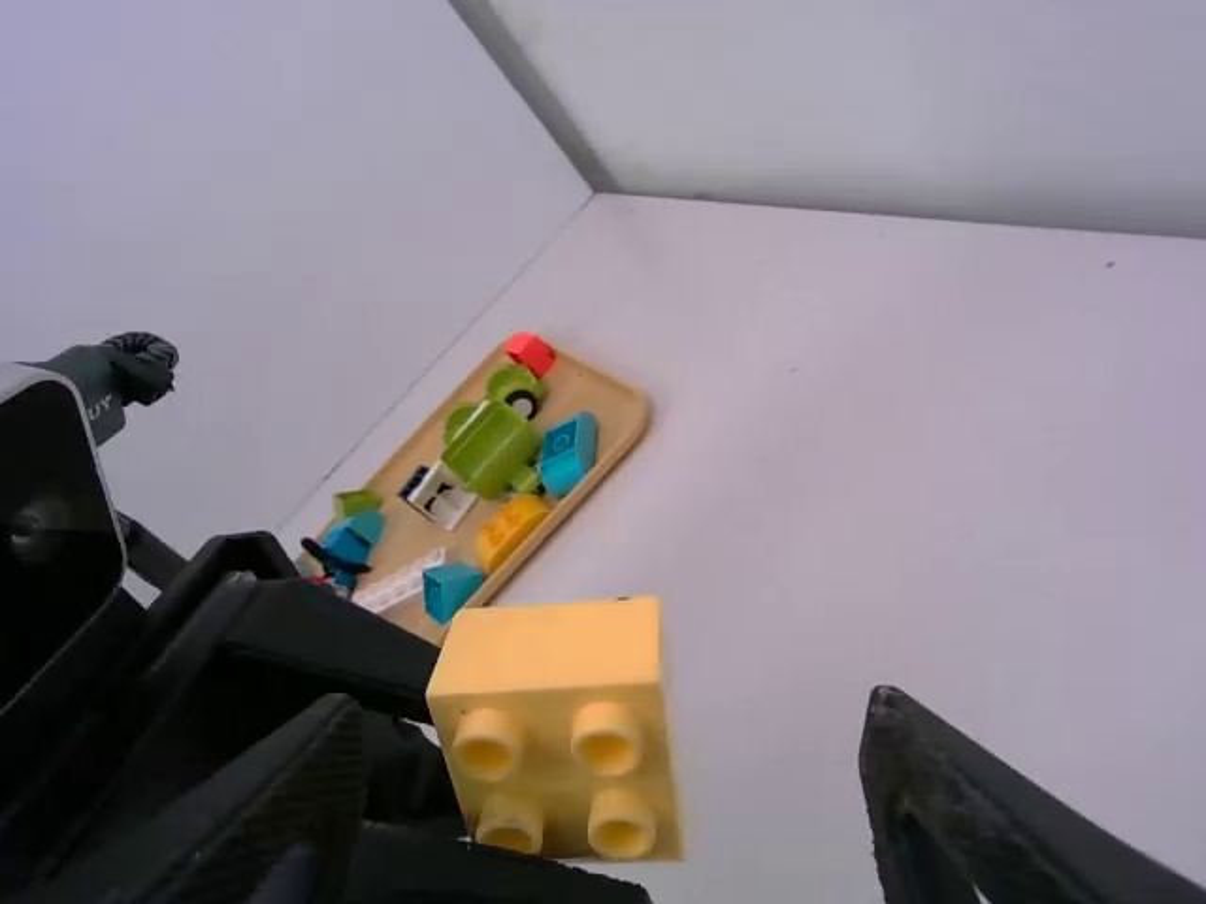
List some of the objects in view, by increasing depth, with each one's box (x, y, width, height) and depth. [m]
1. blue toy block: [422, 563, 64, 60], 0.478 m
2. blue toy block: [539, 412, 58, 85], 0.499 m
3. green toy block: [511, 467, 30, 26], 0.510 m
4. green toy block: [441, 399, 100, 100], 0.521 m
5. wooden tray: [360, 347, 290, 297], 0.526 m
6. white toy block: [405, 461, 72, 70], 0.566 m
7. green toy block: [486, 363, 62, 57], 0.597 m
8. red toy block: [505, 331, 51, 48], 0.619 m
9. blue toy block: [320, 510, 64, 55], 0.620 m
10. green toy block: [334, 490, 49, 28], 0.665 m

